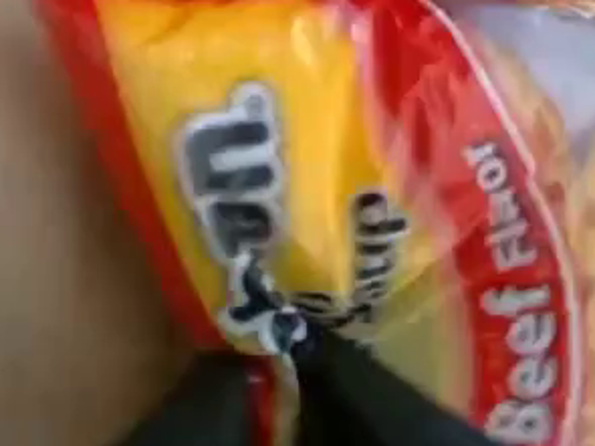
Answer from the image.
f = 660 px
In the comparison between the point at x=224, y=144 and the point at x=551, y=99, the closer to the camera is the point at x=224, y=144.
In this image, the depth of the point at x=477, y=247 is roughly 4 inches.
Looking at the point at x=83, y=51 and the point at x=533, y=384, the camera sits closer to the point at x=83, y=51.
The actual distance between the point at x=83, y=51 and the point at x=477, y=247 is close to 3 inches.
The distance from the camera to the point at x=27, y=352 is 4 inches.
From the point at x=533, y=384 to the point at x=485, y=55 it is 2 inches.
The point at x=485, y=55 sits 5 inches from the camera.
